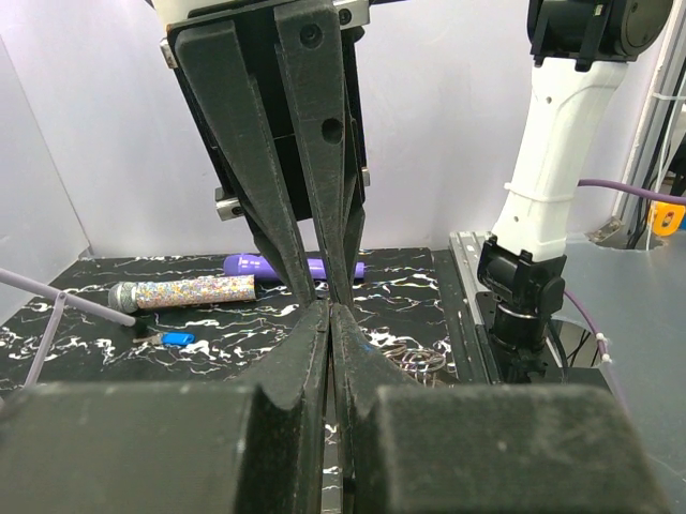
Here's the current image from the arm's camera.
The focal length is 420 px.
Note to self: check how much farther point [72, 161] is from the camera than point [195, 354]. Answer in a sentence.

Point [72, 161] is more remote from the camera than point [195, 354] by 20.9 cm.

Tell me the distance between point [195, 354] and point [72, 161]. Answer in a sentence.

The actual distance between point [195, 354] and point [72, 161] is close to 48.7 cm.

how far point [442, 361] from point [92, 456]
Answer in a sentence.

The distance of point [442, 361] from point [92, 456] is about 53.4 cm.

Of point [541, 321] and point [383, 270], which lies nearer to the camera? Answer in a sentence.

Comparing point [541, 321] and point [383, 270], the smaller distance from the camera belongs to point [541, 321].

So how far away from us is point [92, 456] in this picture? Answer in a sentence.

The range from the camera to point [92, 456] is 3.0 cm.

